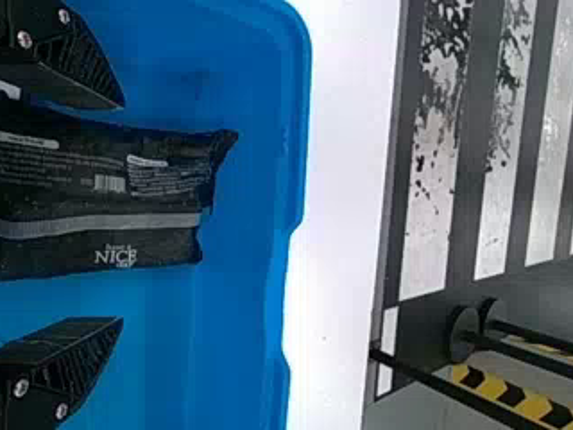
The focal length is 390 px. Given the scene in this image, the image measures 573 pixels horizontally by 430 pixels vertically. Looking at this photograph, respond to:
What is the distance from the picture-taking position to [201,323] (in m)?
0.261

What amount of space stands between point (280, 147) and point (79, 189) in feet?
0.344

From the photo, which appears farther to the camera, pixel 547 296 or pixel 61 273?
pixel 547 296

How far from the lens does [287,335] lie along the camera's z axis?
330mm

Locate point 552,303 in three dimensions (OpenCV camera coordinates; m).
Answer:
(2.142, 0.719, 3.263)

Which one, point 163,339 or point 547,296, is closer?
point 163,339

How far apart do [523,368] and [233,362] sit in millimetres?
2492

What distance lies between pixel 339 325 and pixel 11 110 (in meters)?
0.313

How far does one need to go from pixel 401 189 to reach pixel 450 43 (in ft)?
2.435

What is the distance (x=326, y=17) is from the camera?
31.6 centimetres

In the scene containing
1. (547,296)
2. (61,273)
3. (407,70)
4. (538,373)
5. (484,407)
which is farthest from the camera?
(547,296)

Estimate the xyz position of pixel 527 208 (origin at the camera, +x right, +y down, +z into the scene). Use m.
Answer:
(1.601, -0.042, 2.683)

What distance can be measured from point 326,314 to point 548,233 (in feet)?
10.728

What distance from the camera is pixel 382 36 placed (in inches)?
14.30

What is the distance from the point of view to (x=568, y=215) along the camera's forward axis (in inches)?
128.07

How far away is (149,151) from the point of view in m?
0.195

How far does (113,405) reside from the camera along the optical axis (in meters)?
0.240

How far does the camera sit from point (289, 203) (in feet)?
0.720

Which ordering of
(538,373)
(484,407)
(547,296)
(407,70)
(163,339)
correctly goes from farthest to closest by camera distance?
(547,296) → (538,373) → (407,70) → (484,407) → (163,339)

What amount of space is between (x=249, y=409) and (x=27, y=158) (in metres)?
0.185

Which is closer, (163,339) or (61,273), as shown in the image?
(61,273)

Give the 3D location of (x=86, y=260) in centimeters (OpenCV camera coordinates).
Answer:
(-10.0, 2.3, 18.7)

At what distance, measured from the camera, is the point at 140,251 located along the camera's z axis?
0.206 meters
